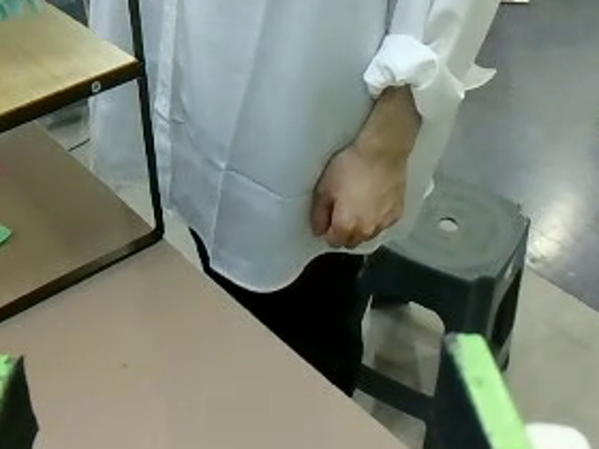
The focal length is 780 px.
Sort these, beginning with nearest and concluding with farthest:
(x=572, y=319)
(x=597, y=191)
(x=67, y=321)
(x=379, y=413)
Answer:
(x=67, y=321), (x=379, y=413), (x=572, y=319), (x=597, y=191)

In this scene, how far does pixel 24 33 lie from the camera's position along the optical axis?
0.544m

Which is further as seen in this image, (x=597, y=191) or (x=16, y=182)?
(x=597, y=191)

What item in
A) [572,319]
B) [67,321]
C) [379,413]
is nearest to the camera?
[67,321]

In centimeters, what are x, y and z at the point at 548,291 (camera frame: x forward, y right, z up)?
(176.0, 59.0, -16.6)

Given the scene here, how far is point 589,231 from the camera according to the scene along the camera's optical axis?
1966mm

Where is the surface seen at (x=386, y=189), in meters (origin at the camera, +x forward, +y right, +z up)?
(0.651, 0.074, 0.029)

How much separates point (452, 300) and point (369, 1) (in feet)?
2.507

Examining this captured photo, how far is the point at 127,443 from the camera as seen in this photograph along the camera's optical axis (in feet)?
1.525

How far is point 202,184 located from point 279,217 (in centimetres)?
9.1

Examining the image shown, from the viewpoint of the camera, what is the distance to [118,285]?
57.2 centimetres

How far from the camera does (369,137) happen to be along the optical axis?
65.1cm

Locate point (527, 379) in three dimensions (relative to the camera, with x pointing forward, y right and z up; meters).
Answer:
(1.559, 0.482, -0.329)

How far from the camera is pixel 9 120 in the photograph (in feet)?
1.510

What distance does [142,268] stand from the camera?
589mm

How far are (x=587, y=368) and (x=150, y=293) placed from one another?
4.200 feet

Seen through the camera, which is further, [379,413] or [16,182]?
[379,413]

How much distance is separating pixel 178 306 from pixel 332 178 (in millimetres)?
193

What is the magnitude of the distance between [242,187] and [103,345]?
0.252 m

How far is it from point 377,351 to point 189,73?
931mm

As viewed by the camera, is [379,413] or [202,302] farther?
[379,413]

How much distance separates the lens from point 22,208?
2.092 ft

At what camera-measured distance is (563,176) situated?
2156 millimetres
